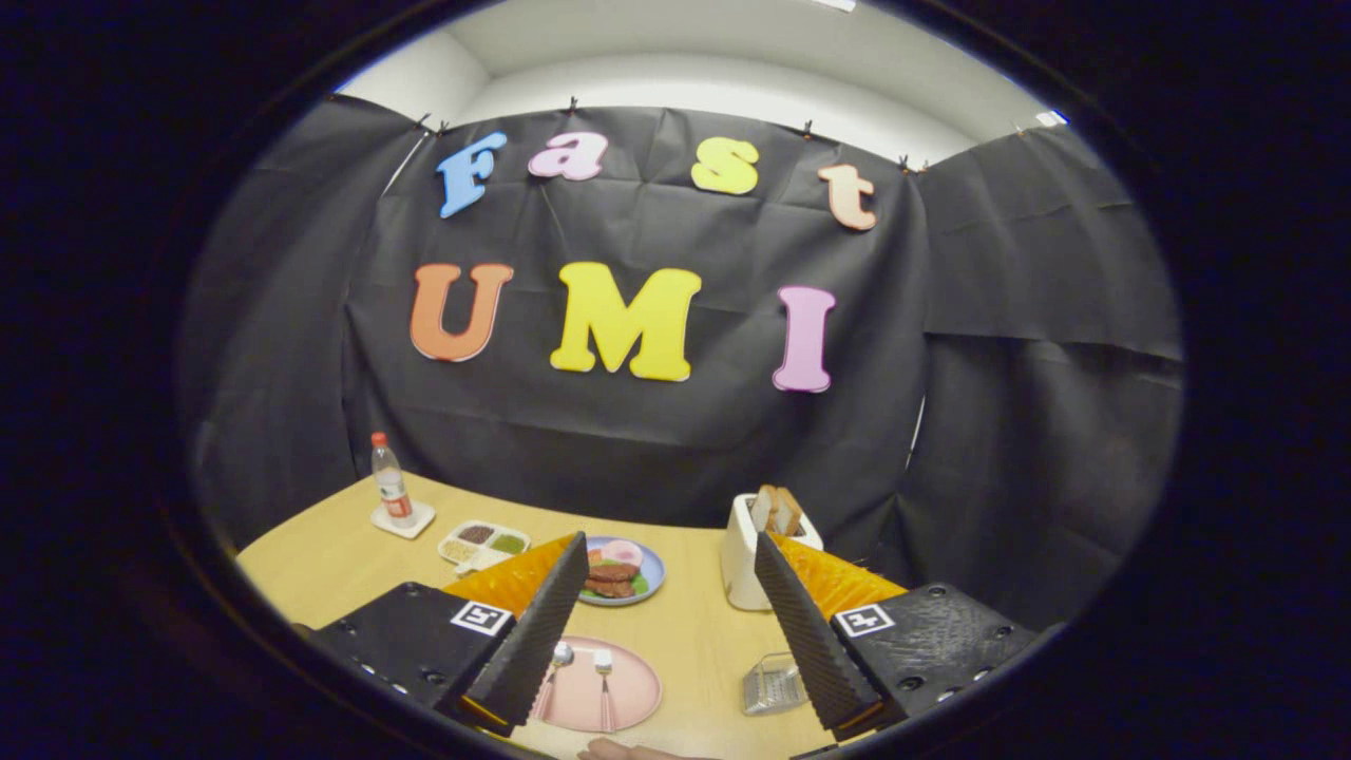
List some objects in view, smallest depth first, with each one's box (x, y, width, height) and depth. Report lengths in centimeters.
- white toaster: [721, 494, 102, 117], 43.4 cm
- brown meat piece: [589, 564, 50, 18], 46.9 cm
- blue plate: [579, 535, 87, 72], 52.8 cm
- bread slice: [750, 484, 26, 48], 52.8 cm
- colorful letter sign: [410, 264, 103, 98], 71.5 cm
- colorful letter sign: [528, 132, 80, 48], 73.1 cm
- colorful letter sign: [691, 137, 68, 57], 77.9 cm
- colorful letter sign: [818, 165, 59, 66], 80.0 cm
- colorful letter sign: [550, 262, 152, 119], 80.1 cm
- colorful letter sign: [773, 286, 63, 107], 83.7 cm

